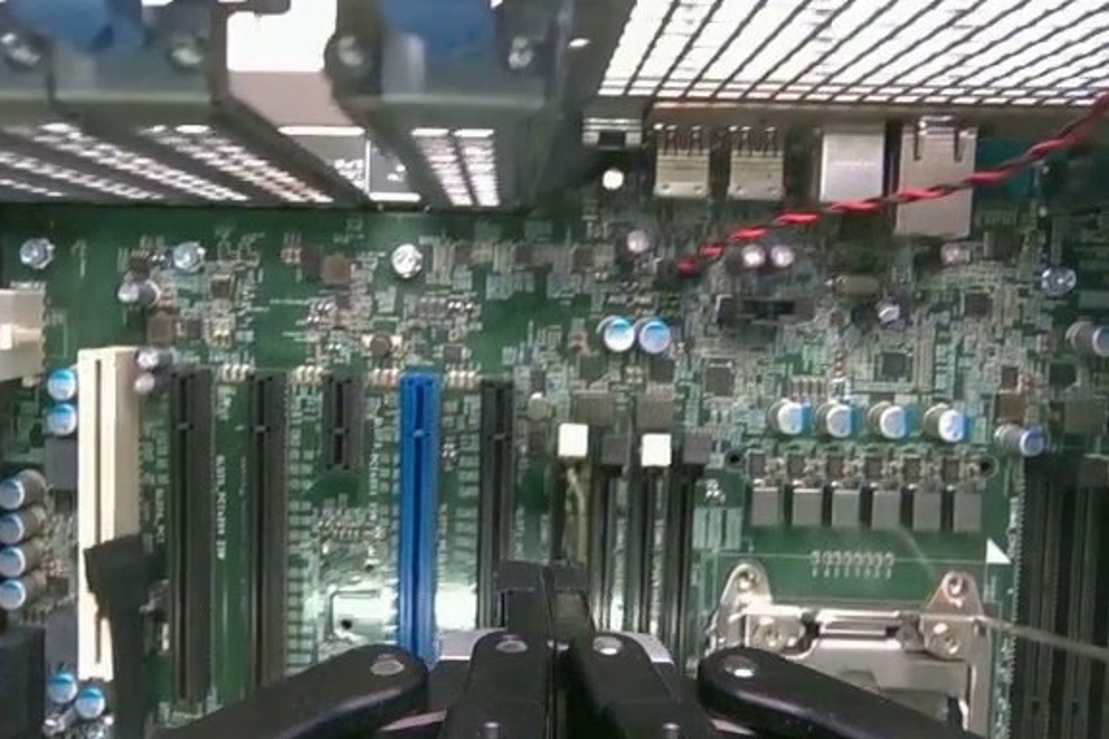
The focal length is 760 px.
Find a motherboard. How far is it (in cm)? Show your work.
Pixel: (341, 410)
Edges: (45, 481), (1091, 446)
Apparent span = √((1091 − 45)² + (481 − 446)²) = 1047 px
Real span ≈ 27.6 cm
Distance from the camera = focal length × real span ÷ apparent span = 760 × 27.6 ÷ 1047 = 20.0 cm
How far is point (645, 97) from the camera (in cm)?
16.1
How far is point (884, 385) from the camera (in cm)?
20.0
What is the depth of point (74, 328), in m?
0.205
